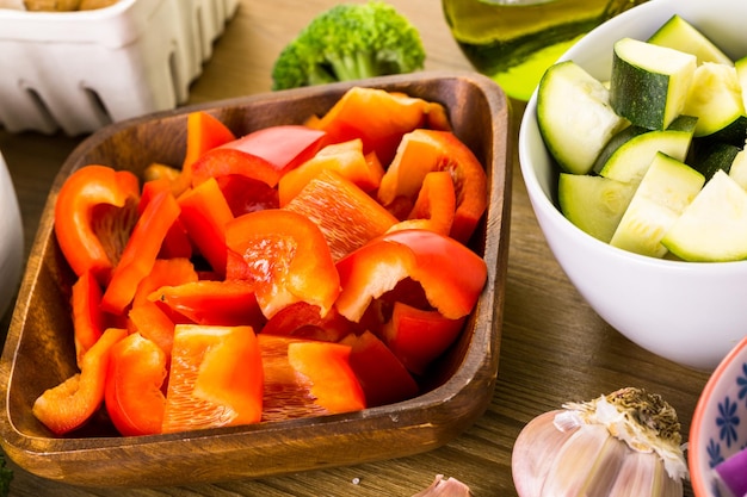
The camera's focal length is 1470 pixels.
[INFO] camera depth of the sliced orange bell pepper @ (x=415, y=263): 20.1 in
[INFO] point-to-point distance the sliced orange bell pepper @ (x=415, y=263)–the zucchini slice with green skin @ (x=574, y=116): 3.1 in
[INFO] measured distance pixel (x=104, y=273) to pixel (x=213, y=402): 4.0 in
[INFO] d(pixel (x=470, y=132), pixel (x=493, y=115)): 1.1 in
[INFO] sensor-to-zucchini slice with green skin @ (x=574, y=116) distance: 20.8 in
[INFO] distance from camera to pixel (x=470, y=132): 23.6 in
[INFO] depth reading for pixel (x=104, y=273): 22.8 in
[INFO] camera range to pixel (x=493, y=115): 22.6 in
